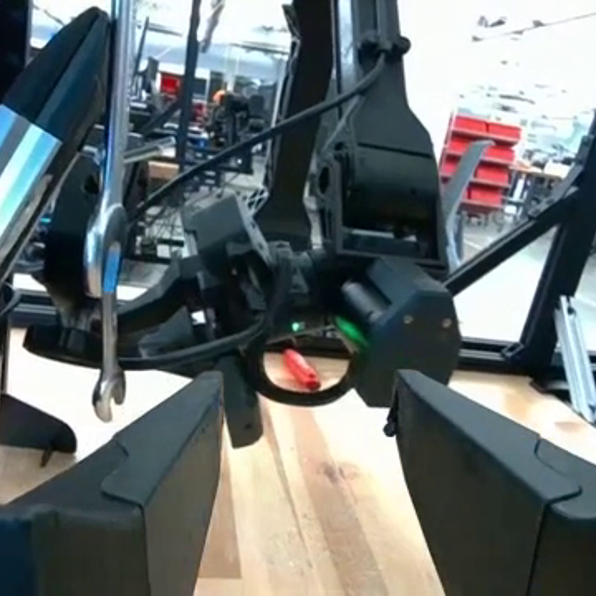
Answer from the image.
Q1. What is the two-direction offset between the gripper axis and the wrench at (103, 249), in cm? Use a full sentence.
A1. The sideways and vertical offset from the gripper's axis to the wrench at (103, 249) is 5.6 centimetres to the left and 1.8 centimetres up.

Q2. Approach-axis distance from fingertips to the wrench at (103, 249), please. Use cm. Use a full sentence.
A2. The wrench at (103, 249) lies ahead of the gripper tips, along the gripper axis, by 4.8 centimetres.

